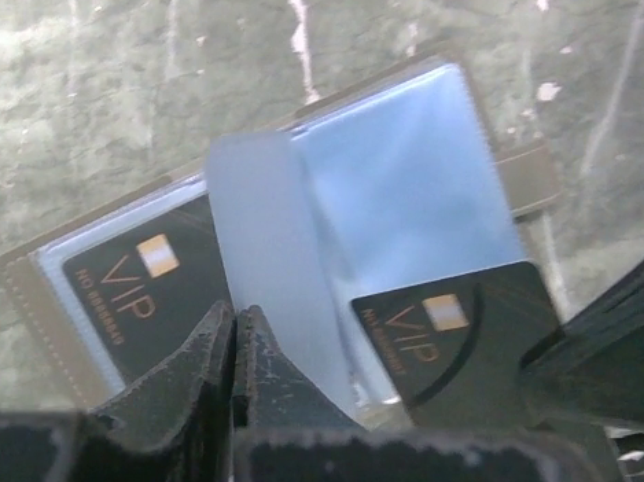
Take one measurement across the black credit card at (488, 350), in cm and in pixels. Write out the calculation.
True size ≈ 4.6 cm
Endpoints: (389, 373), (550, 337)
Size in pixels = sqrt((550 - 389)^2 + (373 - 337)^2) = 165 px
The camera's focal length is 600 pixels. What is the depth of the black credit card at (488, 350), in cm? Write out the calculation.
Distance from the camera = focal length * true size / size in pixels = 600 * 4.6 / 165 = 16.7 cm
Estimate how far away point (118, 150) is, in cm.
18.0
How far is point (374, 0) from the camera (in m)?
0.187
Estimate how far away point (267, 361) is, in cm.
10.3
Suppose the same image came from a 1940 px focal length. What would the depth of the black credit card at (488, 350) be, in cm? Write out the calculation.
Distance from the camera = focal length * true size / size in pixels = 1940 * 4.6 / 165 = 54.1 cm
